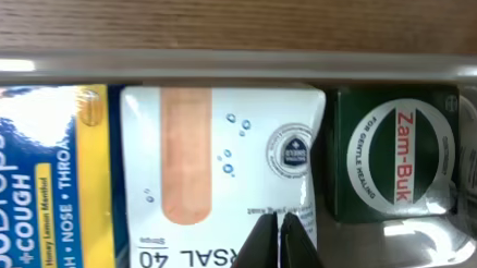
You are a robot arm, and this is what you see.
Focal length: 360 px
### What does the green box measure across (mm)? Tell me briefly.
Just about 62 millimeters.

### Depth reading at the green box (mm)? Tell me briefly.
The depth is 162 millimeters.

